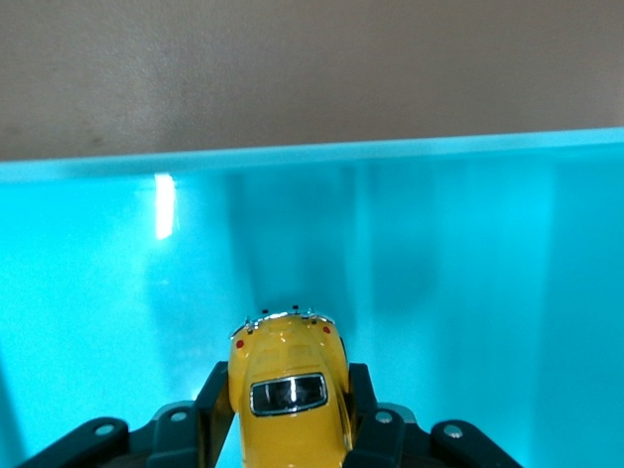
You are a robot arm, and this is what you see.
Prompt: How far does the camera sit from pixel (x=485, y=100)? A rough figure will do. Say it as you would aloud.
Response: Eighteen centimetres

Prompt: need distance pixel (x=485, y=100) to pixel (x=614, y=175)
A rough figure will do. Say it as you would aloud.
Response: Eight centimetres

Prompt: Is the gap between the camera and pixel (x=472, y=379) smaller than 9.3 centimetres? Answer yes or no.
Response: No

Prompt: What's the distance between pixel (x=178, y=271) and pixel (x=588, y=143)? A rough figure will do. Say it as you would aloud.
Response: Twenty-one centimetres

